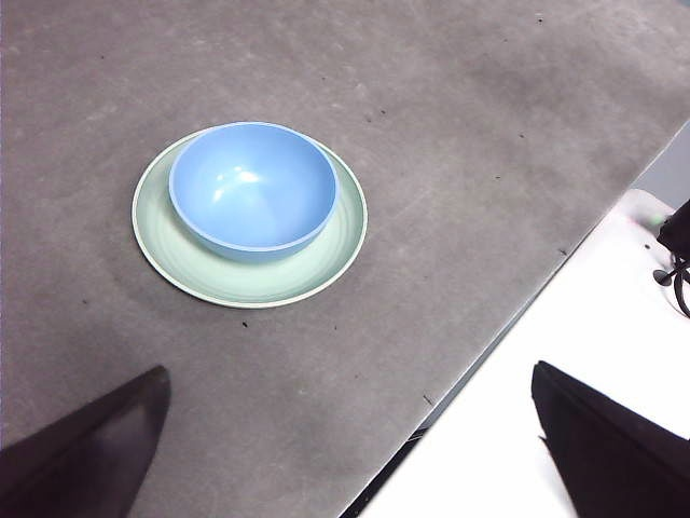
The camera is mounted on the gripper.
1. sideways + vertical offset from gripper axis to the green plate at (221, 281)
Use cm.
left by 11, then down by 9
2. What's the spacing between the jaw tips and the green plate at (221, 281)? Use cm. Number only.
30
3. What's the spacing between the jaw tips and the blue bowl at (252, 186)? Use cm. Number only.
36
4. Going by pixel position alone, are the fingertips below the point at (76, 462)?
no
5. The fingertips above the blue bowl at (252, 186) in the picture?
no
